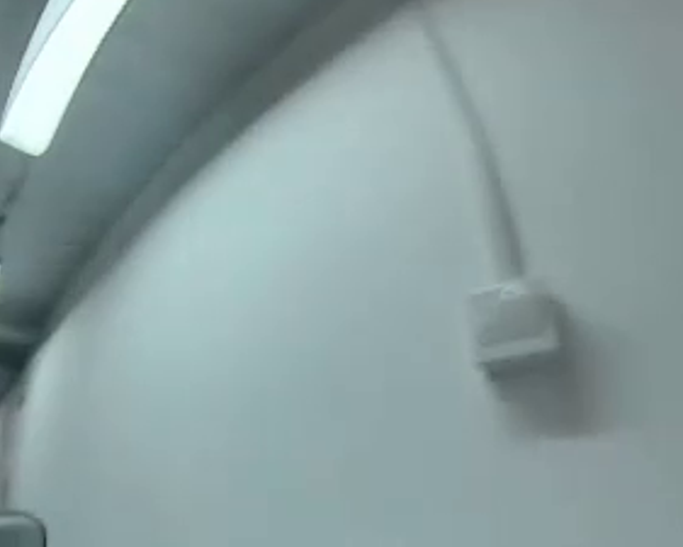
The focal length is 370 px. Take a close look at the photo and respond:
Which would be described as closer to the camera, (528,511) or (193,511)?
(528,511)

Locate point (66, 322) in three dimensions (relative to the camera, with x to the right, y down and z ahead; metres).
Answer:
(-1.688, 0.210, 1.894)

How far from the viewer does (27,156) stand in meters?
1.429

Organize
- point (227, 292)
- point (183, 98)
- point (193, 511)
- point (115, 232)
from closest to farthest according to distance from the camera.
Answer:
point (193, 511), point (227, 292), point (183, 98), point (115, 232)

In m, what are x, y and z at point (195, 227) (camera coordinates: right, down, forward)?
(-0.424, -0.152, 1.064)

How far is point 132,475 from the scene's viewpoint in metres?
0.749

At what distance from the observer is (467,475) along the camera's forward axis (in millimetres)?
353

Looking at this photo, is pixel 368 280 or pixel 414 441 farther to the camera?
pixel 368 280

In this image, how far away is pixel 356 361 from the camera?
1.671ft

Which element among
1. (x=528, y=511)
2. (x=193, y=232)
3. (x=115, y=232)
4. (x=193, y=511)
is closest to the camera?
(x=528, y=511)

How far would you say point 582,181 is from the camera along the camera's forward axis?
0.432 metres

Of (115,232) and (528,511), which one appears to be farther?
(115,232)

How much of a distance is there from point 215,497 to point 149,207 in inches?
52.56

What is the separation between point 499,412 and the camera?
0.369 meters

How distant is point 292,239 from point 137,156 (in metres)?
1.283

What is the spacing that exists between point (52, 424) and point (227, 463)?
1586 mm

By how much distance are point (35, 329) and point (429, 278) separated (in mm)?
3559

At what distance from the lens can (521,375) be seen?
0.375 m

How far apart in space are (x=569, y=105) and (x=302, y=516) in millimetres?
677

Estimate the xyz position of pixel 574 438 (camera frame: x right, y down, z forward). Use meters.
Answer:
(0.236, 0.145, 0.315)

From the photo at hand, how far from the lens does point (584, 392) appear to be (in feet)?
1.085

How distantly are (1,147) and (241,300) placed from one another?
1653mm

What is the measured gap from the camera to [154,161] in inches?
63.59
